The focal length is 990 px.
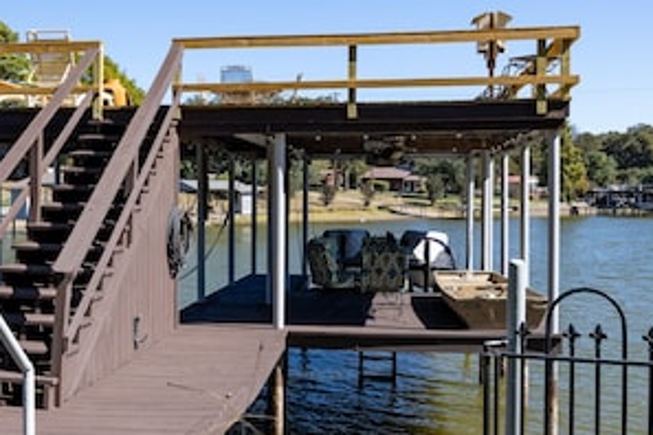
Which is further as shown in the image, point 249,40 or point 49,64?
point 49,64

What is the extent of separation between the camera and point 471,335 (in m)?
11.7

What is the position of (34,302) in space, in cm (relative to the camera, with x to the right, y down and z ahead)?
(-273, 79, 905)

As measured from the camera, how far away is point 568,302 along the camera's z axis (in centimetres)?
2584

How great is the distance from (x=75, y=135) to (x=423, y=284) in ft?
22.1

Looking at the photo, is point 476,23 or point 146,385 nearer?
point 146,385

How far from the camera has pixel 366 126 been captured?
12.0 metres

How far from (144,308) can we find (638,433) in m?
6.79

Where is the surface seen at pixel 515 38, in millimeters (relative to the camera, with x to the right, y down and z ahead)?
(2065, -1963, 11176)

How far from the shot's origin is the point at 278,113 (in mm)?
11965

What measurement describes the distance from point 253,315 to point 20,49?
181 inches

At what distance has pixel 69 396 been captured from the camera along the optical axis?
26.3 ft

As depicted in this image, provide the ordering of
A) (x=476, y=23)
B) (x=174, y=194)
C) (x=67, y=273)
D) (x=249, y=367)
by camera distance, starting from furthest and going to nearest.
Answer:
(x=476, y=23)
(x=174, y=194)
(x=249, y=367)
(x=67, y=273)

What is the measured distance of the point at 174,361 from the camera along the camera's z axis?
9.94 metres

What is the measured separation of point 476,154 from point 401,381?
14.3 ft

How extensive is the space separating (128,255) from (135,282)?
0.62 meters

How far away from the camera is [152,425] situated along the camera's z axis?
7296 millimetres

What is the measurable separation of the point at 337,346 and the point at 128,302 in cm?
293

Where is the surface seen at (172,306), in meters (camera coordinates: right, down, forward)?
(-1.88, 1.09, 11.97)

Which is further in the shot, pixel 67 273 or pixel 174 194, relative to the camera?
pixel 174 194

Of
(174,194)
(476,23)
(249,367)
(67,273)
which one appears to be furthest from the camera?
(476,23)

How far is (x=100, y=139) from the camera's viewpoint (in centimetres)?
1150

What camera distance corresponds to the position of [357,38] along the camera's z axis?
11.3 m
